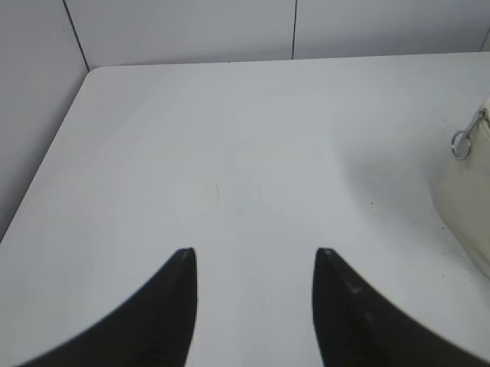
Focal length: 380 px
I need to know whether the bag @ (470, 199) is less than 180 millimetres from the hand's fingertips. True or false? False
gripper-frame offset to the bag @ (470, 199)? Right 220 millimetres / down 89 millimetres / forward 243 millimetres
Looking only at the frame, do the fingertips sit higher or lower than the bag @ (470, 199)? Lower
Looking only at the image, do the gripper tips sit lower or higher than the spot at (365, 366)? Higher
